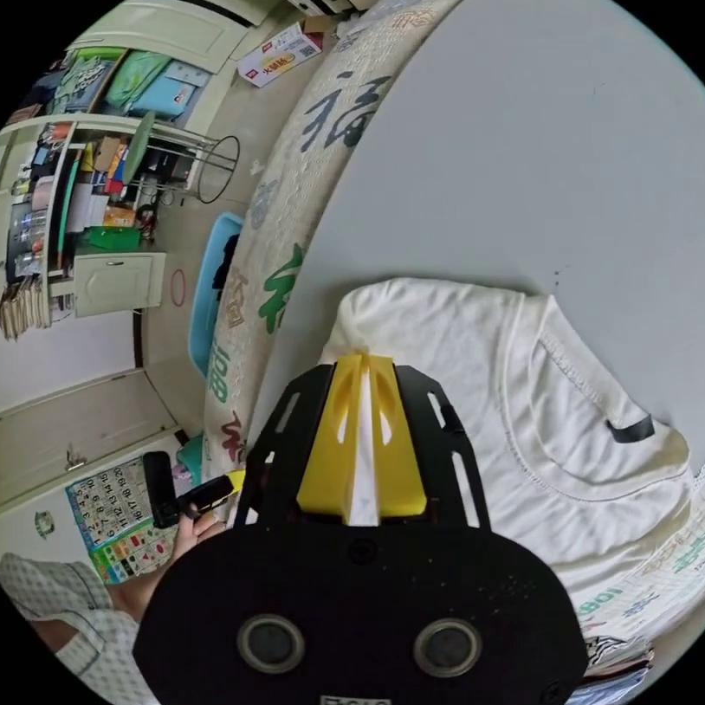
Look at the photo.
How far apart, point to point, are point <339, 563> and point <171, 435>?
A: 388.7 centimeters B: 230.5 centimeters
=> B
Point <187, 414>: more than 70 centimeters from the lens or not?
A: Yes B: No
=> A
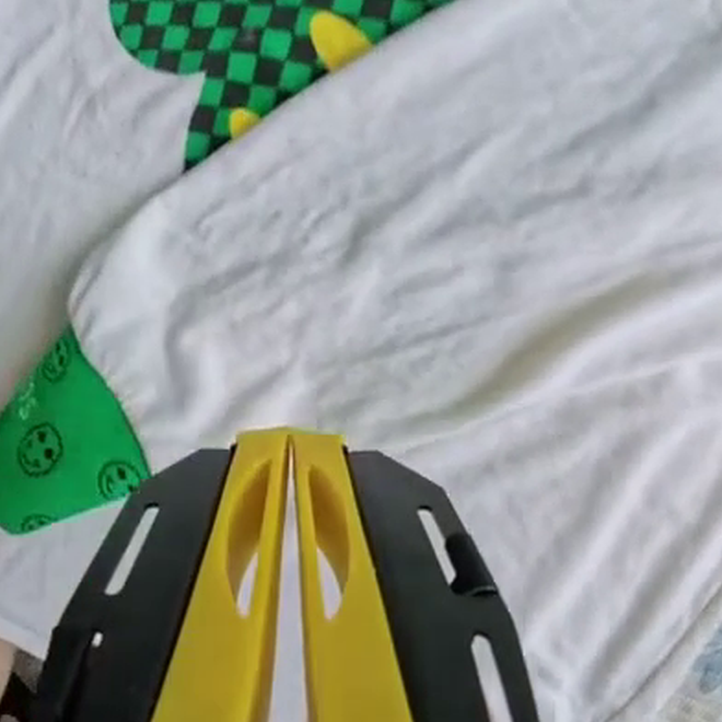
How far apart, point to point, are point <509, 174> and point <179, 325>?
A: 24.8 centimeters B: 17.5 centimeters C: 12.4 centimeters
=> B
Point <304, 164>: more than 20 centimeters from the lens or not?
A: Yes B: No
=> A
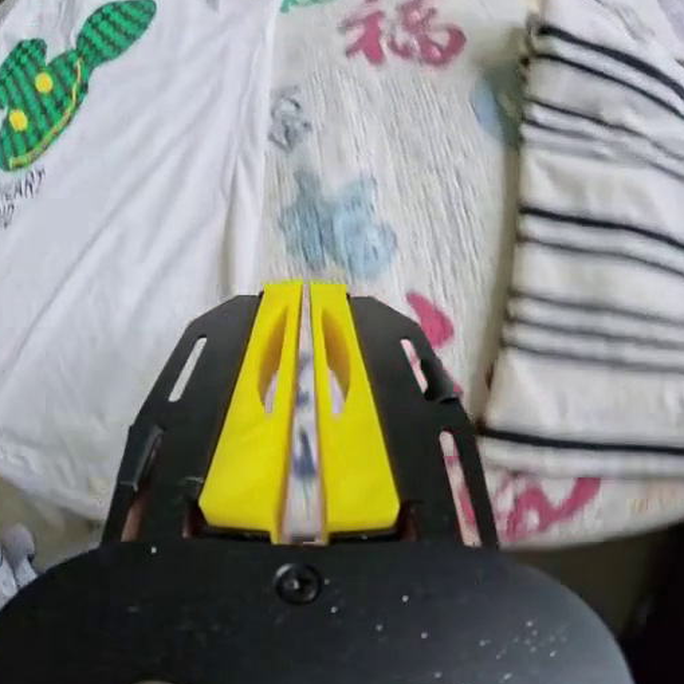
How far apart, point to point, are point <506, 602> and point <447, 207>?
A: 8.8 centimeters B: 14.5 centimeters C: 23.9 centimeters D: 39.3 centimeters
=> C
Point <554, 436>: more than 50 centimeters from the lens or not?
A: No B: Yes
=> A
